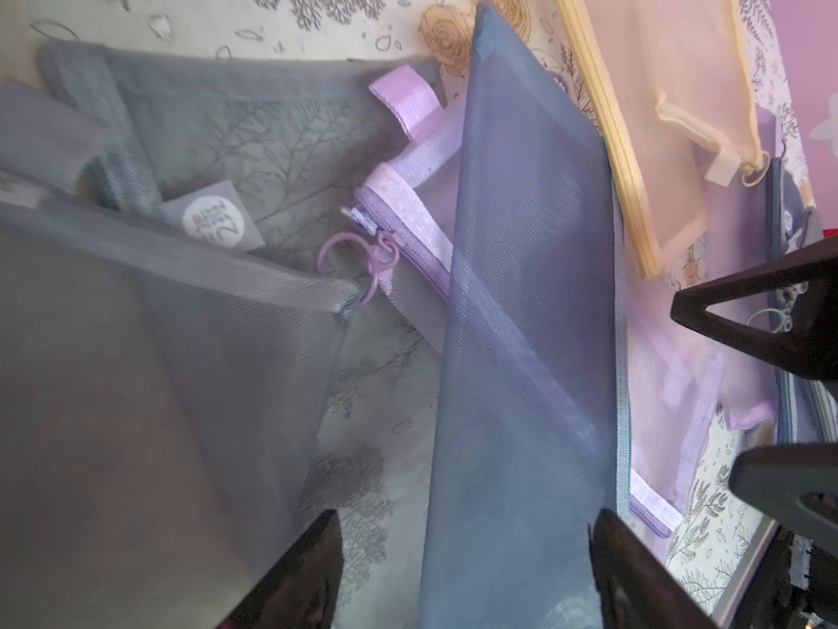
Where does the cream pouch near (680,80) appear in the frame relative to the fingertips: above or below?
above
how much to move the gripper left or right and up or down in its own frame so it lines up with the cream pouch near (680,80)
right 12.5 cm, then up 10.8 cm
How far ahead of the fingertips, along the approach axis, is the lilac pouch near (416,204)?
5.6 cm
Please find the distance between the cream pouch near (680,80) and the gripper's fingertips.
25.3 cm
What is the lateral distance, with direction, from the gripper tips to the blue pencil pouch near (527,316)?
right 2.2 cm
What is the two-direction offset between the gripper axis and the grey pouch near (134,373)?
left 9.4 cm, then up 2.9 cm
